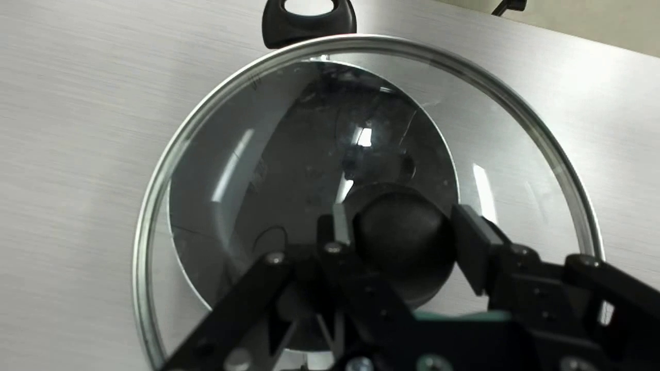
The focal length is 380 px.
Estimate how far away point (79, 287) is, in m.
0.402
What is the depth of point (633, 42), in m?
1.063
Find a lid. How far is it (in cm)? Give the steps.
Location: (353, 112)
Edge pixels: (138, 227), (546, 126)
Size in pixels = √((546 − 138)² + (227 − 126)²) = 420 px
Physical size ≈ 22.6 cm
Distance from the camera = focal length × physical size ÷ size in pixels = 380 × 22.6 ÷ 420 = 20.4 cm
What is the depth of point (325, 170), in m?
0.218
